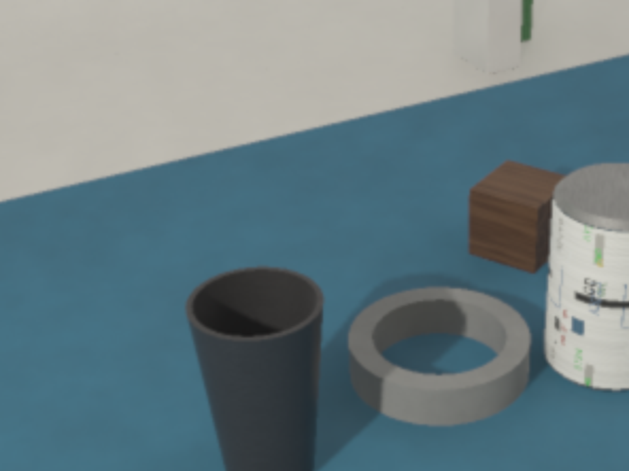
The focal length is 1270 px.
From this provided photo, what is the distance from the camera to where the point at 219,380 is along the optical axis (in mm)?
601

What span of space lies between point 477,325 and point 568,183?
11.1 cm

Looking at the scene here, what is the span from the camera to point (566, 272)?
675 mm

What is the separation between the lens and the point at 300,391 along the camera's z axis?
23.95 inches

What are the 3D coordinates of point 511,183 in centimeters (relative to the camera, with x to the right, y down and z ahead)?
(12.7, -3.4, 81.5)

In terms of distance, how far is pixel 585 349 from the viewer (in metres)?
0.686

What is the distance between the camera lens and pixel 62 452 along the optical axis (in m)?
0.680

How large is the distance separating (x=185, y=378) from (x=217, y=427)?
107 mm

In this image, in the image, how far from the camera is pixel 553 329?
2.306 ft

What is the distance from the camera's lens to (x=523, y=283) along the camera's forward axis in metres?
0.802

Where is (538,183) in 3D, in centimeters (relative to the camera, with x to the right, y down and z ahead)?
(14.4, -3.4, 81.3)

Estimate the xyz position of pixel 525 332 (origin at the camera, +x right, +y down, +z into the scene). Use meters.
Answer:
(0.120, 0.055, 0.712)

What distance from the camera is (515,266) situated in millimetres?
816

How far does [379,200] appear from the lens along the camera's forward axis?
90.8 cm
